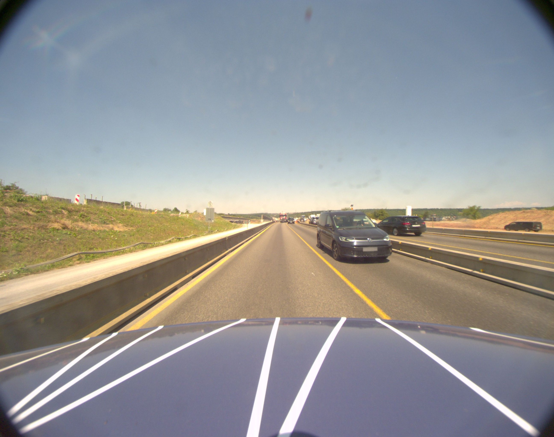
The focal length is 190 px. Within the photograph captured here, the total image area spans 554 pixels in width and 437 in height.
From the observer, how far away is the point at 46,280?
6.06 meters

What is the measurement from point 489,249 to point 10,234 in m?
23.3

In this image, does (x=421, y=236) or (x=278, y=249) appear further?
(x=421, y=236)

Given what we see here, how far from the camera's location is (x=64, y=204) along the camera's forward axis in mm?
14713

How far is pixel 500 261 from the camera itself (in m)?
6.55

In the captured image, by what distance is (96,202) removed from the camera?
1991 cm

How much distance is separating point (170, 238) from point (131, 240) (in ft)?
10.8

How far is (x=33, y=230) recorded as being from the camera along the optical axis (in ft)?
36.4

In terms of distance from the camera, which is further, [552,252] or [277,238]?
[277,238]

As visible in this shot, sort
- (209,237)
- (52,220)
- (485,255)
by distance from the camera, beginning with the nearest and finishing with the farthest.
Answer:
(485,255)
(52,220)
(209,237)

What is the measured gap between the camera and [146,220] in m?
22.8

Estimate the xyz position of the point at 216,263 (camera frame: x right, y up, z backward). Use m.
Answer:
(-2.25, -1.57, -7.15)

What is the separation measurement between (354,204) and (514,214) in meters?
47.1

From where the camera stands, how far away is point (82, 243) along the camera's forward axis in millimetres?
11897

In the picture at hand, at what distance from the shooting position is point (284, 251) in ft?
32.0

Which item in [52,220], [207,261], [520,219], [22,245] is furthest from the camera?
[520,219]

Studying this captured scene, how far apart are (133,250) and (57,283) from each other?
6880mm

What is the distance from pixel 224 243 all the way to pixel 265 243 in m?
4.52

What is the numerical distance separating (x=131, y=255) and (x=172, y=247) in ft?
8.09

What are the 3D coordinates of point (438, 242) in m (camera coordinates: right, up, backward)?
(9.17, -1.23, -11.10)

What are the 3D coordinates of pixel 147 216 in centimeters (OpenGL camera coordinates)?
(-1616, 56, -2400)

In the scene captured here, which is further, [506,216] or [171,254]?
[506,216]

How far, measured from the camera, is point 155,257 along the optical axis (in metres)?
9.37
